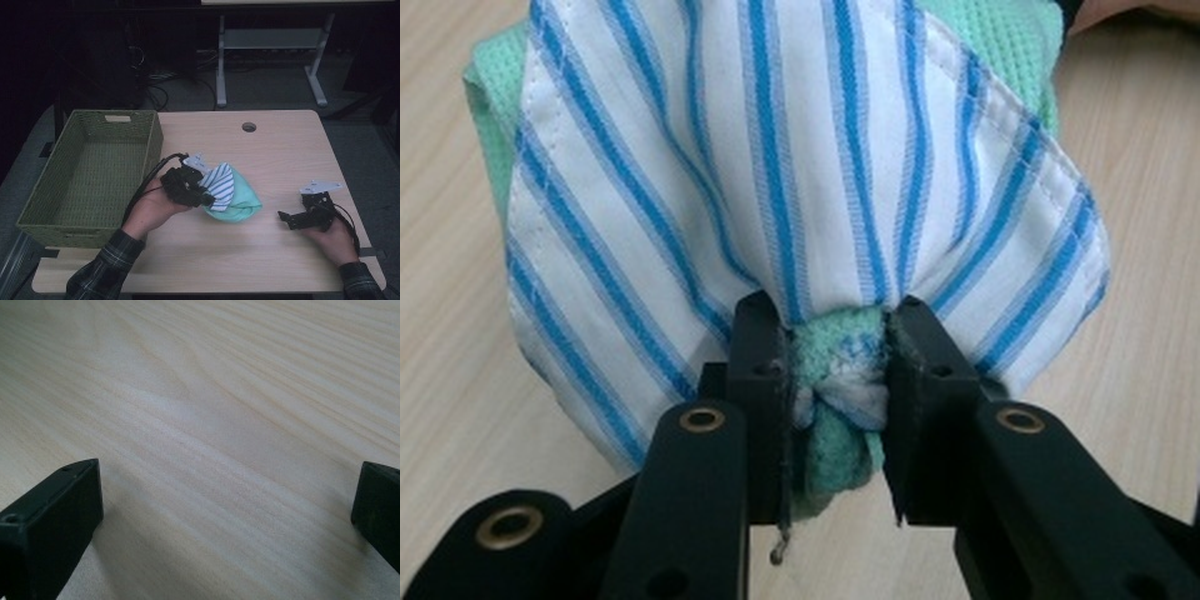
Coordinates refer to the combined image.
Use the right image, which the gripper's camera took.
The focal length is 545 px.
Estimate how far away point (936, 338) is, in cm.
8.4
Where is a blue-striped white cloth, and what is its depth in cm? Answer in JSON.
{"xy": [801, 161], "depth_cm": 8.5}
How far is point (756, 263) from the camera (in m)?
0.09
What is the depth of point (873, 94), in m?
0.09
